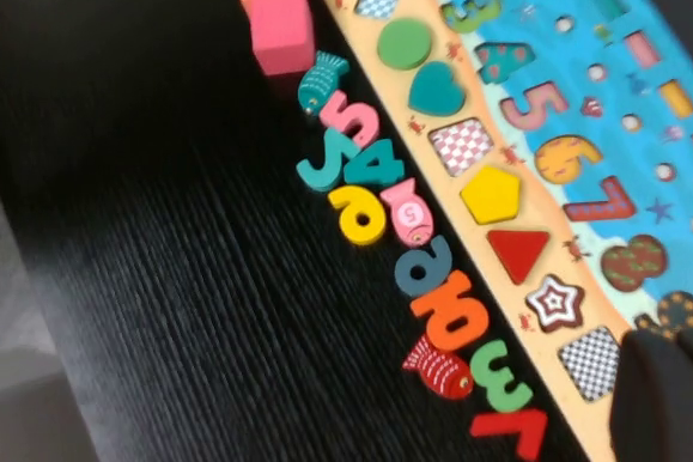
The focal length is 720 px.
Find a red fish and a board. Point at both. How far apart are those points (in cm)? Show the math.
Red fish: at (445, 372), depth ≈ 41.6 cm
Board: at (552, 109), depth ≈ 46.5 cm
Gap in the image plane ≈ 17.3 cm
Depth gap = 46.5 - 41.6 = 4.9 cm
Distance = √(gap in the image plane² + depth gap²) = √(17.3² + 4.9²) = 18.0 cm
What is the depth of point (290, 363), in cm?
42.6
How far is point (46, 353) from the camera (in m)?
0.44
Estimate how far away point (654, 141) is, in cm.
45.6
